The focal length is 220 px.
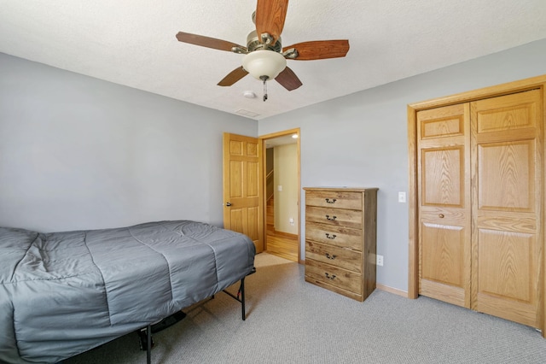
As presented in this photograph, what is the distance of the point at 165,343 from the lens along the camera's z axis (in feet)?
5.67

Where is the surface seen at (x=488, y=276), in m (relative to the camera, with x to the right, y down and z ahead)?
(2.03, 0.89, 2.06)

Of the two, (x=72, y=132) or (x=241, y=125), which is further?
(x=241, y=125)

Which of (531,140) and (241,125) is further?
(241,125)

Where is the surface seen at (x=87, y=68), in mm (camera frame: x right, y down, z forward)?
(-1871, -1140, 2209)

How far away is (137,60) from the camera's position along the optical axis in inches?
80.7

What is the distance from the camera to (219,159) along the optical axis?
3.46 m

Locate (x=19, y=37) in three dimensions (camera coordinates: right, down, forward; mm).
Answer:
(-2016, -1149, 1740)

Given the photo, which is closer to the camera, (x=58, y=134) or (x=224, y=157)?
(x=58, y=134)

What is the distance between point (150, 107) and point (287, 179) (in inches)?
125

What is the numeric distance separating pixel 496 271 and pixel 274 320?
211 cm

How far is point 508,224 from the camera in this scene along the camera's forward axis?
1976 millimetres

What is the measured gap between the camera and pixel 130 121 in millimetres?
2637

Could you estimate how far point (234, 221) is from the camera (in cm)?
350

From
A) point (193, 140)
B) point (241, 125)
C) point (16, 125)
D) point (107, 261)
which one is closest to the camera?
point (107, 261)

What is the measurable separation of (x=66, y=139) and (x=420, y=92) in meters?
3.72

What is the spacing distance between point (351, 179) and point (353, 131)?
0.63 meters

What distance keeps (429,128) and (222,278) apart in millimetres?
2559

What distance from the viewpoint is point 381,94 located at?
2.58 meters

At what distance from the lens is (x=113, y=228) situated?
8.06 feet

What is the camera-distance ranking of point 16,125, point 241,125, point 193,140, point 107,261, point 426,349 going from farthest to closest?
point 241,125 → point 193,140 → point 16,125 → point 426,349 → point 107,261

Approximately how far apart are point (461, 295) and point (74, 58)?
435 centimetres

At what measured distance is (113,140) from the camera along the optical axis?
2518 millimetres
